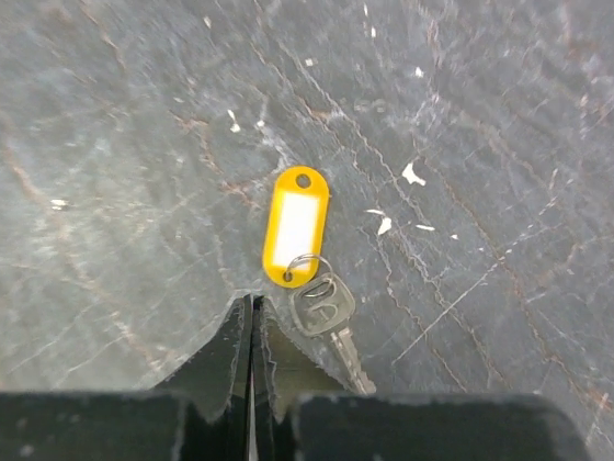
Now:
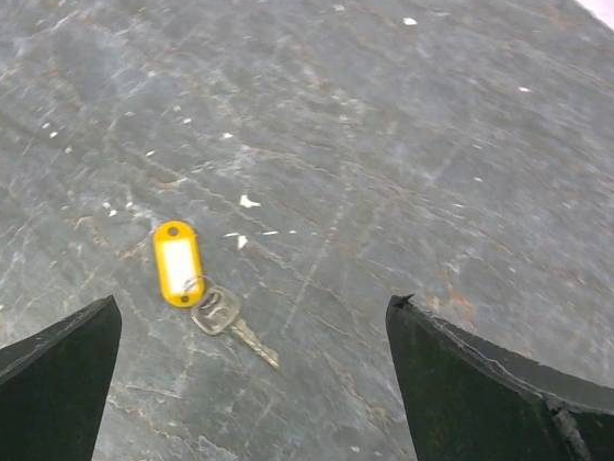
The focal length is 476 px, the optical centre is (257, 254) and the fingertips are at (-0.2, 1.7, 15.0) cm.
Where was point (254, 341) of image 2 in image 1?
[353, 362]
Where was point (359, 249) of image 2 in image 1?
[531, 292]
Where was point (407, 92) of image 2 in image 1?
out of view
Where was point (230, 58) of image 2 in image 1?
out of view
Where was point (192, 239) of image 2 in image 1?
[323, 201]
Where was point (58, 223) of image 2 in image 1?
[164, 118]
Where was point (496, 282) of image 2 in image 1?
out of view
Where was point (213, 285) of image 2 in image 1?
[328, 272]
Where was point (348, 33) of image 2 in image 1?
out of view
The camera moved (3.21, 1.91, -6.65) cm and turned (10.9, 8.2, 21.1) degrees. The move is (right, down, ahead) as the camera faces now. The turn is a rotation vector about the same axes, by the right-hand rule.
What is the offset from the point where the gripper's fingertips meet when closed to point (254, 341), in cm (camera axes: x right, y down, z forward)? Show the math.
In image 1: (353, 362)
Lens distortion: small
Without the rotation = (353, 362) rotated by (-10.9, -8.2, -21.1) degrees = (338, 425)
Parallax in x = 338 - 254 = 84 px
Pixels from centre = 338 - 257 = 81 px
Depth = (focal length * move right - pixels from centre * move ahead) / parallax = (476 * 3.21 - 81 * (-6.65)) / 84 = (1527.96 - (-538.65)) / 84 = 2066.61 / 84 = 24.6 cm
Right of the camera = (x - centre x) * depth / focal length = (254 - 257) * 24.6 / 476 = -0.2 cm
Down from the camera = (y - centre y) * depth / focal length = (341 - 254) * 24.6 / 476 = 4.5 cm
From the fingertips = (right, down, depth) - fingertips = (-0.2, 4.5, 24.6) - (-0.2, 1.7, 15.0) = (0.0, 2.8, 9.6) cm
Would closing now pinch that exact spot? no
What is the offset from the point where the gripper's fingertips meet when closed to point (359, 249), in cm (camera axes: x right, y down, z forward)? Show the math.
In image 1: (531, 292)
Lens distortion: small
Without the rotation = (531, 292) rotated by (-10.9, -8.2, -21.1) degrees = (462, 293)
Parallax in x = 462 - 359 = 103 px
Pixels from centre = 462 - 257 = 205 px
Depth = (focal length * move right - pixels from centre * move ahead) / parallax = (476 * 3.21 - 205 * (-6.65)) / 103 = (1527.96 - (-1363.25)) / 103 = 2891.21 / 103 = 28.1 cm
Right of the camera = (x - centre x) * depth / focal length = (359 - 257) * 28.1 / 476 = 6.0 cm
Down from the camera = (y - centre y) * depth / focal length = (249 - 254) * 28.1 / 476 = -0.3 cm
From the fingertips = (right, down, depth) - fingertips = (6.0, -0.3, 28.1) - (-0.2, 1.7, 15.0) = (6.2, -2.0, 13.1) cm
Would closing now pinch that exact spot? no
